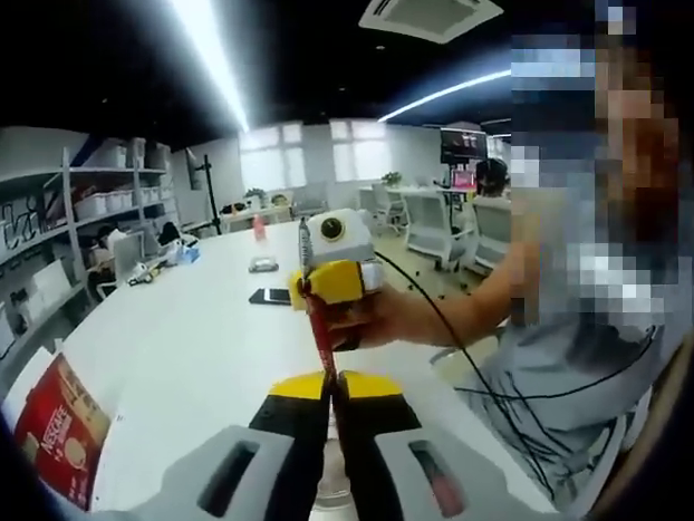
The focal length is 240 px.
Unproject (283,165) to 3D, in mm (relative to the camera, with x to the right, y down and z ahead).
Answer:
(-1310, -1980, 4509)

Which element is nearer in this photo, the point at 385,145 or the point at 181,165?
the point at 181,165

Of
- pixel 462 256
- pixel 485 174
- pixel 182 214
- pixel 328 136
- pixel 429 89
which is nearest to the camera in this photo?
pixel 485 174

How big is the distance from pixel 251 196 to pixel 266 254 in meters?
2.465

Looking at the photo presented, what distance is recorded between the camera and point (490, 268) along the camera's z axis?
158.9 cm

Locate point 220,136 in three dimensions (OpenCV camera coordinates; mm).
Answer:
(-2684, -2648, 3973)

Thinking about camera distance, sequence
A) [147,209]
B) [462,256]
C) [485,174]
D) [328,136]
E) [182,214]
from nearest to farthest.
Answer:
[485,174] < [462,256] < [147,209] < [182,214] < [328,136]

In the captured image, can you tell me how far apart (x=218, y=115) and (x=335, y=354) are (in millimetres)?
4521

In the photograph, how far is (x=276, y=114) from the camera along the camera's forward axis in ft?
12.787

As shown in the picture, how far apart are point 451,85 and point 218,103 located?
370.3cm

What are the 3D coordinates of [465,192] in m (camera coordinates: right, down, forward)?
(1.372, -0.787, 2.390)

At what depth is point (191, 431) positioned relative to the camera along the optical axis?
0.756ft

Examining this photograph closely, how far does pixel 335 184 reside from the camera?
4.854 m

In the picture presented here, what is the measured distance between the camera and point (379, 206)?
13.848 ft

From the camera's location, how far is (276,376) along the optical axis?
36.5 centimetres

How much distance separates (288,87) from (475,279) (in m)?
3.686

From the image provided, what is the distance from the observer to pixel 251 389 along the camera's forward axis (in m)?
0.333

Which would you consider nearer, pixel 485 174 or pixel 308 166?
pixel 485 174

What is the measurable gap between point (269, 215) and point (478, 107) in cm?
439.1

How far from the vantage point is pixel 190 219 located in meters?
3.847

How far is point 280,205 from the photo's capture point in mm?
3253

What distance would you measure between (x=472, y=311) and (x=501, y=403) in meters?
0.177

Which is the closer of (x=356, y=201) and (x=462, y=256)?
(x=462, y=256)
